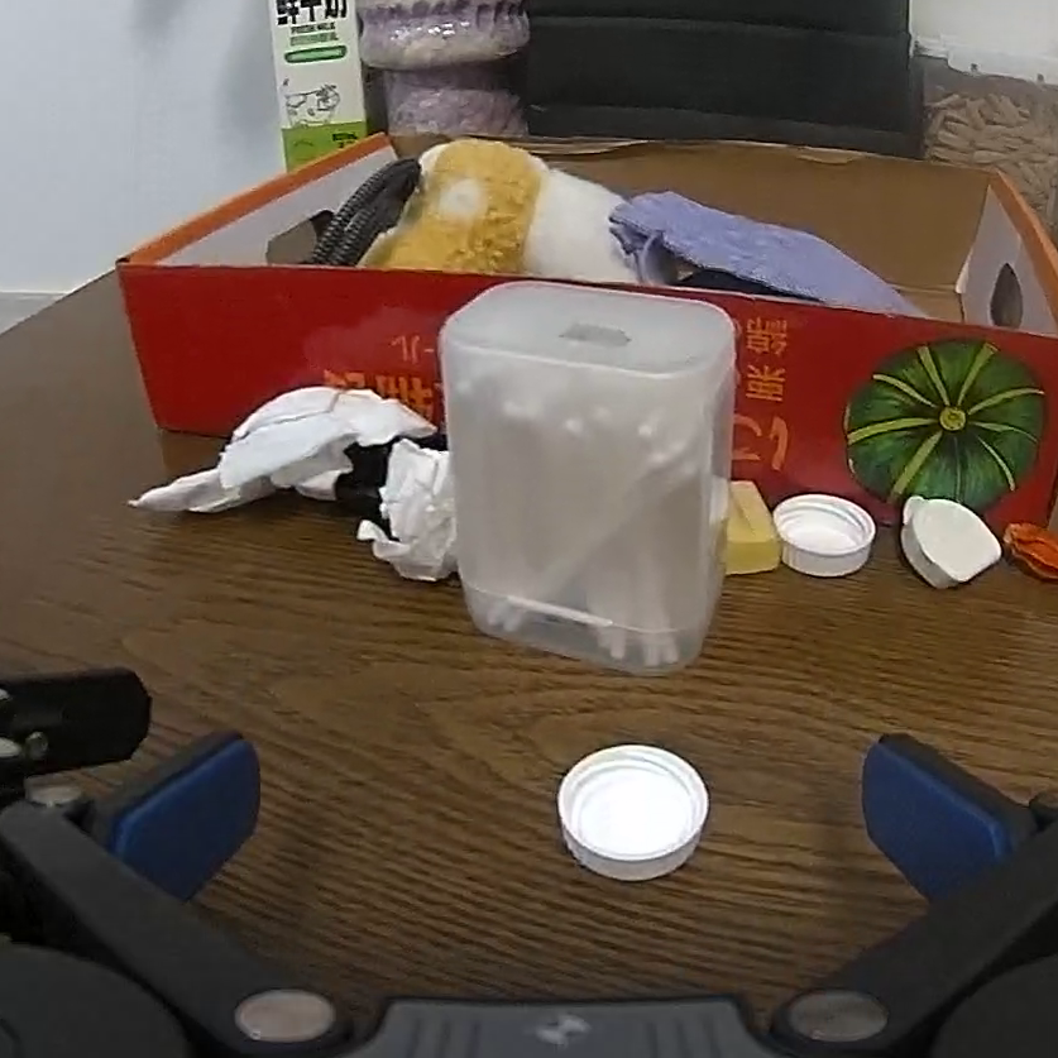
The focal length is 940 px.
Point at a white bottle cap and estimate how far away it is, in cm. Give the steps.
Position in the image: (635, 808)
Edge pixels: (558, 813), (708, 813)
Apparent size = 708 - 558 = 150 px
True size ≈ 3.1 cm
Depth = focal length * true size / apparent size = 940 * 3.1 / 150 = 19.4 cm
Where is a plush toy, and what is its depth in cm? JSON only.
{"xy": [494, 220], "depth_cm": 36.3}
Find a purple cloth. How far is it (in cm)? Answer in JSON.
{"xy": [755, 244], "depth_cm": 35.2}
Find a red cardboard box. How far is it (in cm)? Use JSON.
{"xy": [943, 391], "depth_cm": 24.8}
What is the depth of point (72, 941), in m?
0.067
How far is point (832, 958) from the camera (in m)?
0.162
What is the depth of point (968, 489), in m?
0.263
